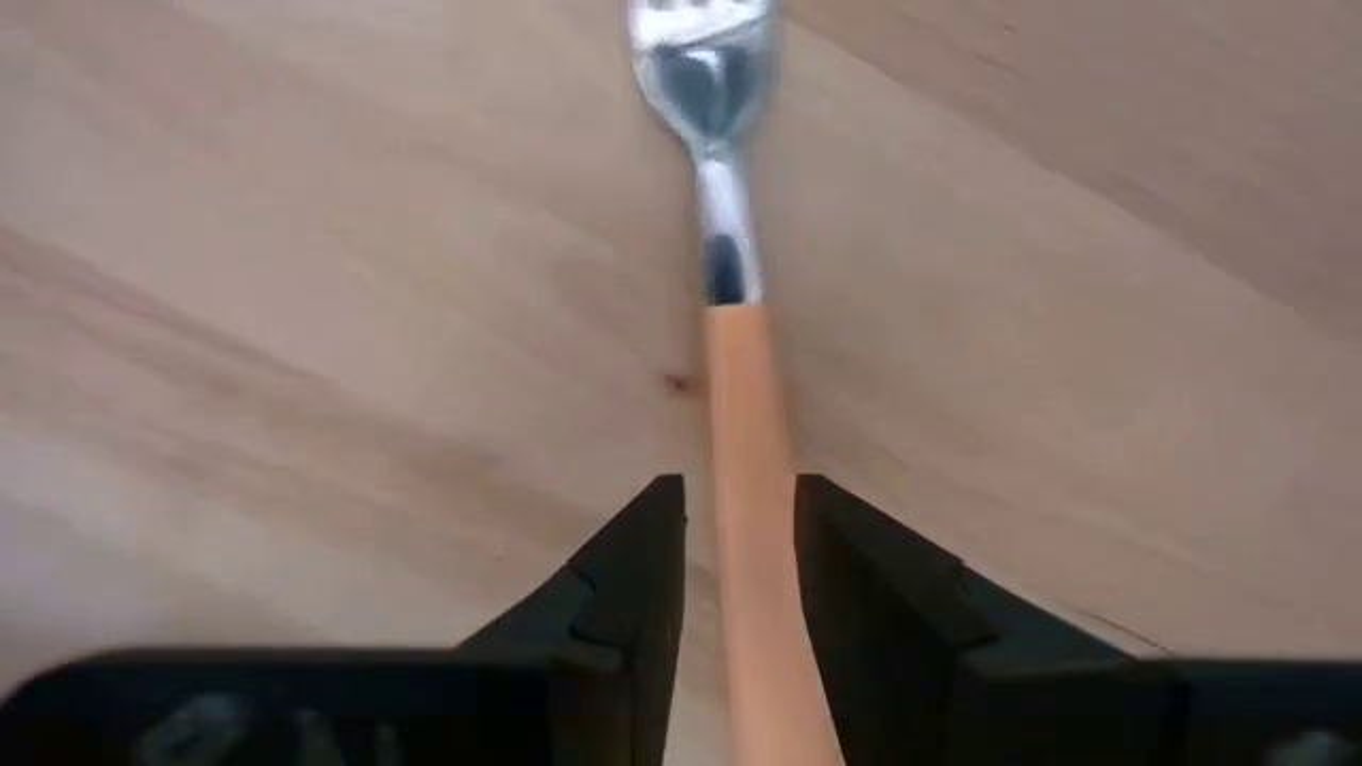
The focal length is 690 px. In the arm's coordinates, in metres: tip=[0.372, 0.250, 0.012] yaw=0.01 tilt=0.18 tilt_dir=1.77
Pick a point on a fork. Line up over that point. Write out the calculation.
Fork: pixel (733, 405)
Where the gripper would land: (740, 472)
Offset right in the image ≈ -0.002 m
Offset up in the image ≈ 0.012 m
Image right, in the arm's axes = (cos(yaw), sin(yaw)) = (cos(0.01), sin(0.01)) = (1.000, 0.010)
Image up, in the arm's axes = (-sin(yaw), cos(yaw)) = (-0.010, 1.000)
Move = offset right * image right + offset up * image up = -0.002 * (1.000, 0.010) + 0.012 * (-0.010, 1.000) = (-0.002, 0.012) m
Target = tip + move = (0.372, 0.250) + (-0.002, 0.012) = (0.370, 0.262) m
Distance to move = sqrt((-0.002)^2 + 0.012^2) = 0.012 m
Lined up before the move (within 0.02 m)? 0.012 < 0.02, so yes
